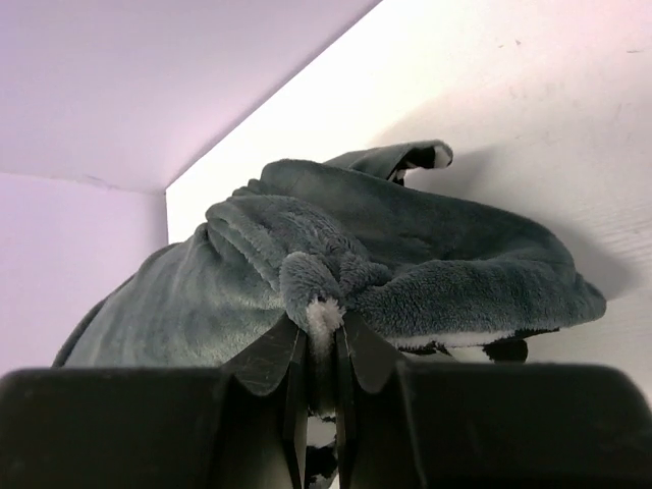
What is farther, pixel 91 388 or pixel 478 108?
pixel 478 108

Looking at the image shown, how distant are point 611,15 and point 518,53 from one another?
2.98 inches

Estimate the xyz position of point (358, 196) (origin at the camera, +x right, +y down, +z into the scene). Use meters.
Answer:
(0.020, -0.029, 0.230)

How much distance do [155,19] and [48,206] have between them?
1.740 feet

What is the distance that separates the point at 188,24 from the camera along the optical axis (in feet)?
1.733

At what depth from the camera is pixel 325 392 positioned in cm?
10.9

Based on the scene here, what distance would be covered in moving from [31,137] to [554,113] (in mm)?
829

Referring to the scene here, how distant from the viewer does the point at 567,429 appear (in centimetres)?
2.9

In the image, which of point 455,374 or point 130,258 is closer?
point 455,374

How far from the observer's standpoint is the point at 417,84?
18.34 inches

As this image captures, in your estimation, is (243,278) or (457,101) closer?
(243,278)

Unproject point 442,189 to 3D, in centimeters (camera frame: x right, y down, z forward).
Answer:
(13.1, -6.3, 43.5)

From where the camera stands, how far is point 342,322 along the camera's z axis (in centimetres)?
10.8

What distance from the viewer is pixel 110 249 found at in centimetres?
90.2

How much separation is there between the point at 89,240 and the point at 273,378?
37.57 inches

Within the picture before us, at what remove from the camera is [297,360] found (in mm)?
83

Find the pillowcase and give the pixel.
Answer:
(408, 270)

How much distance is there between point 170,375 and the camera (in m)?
0.033
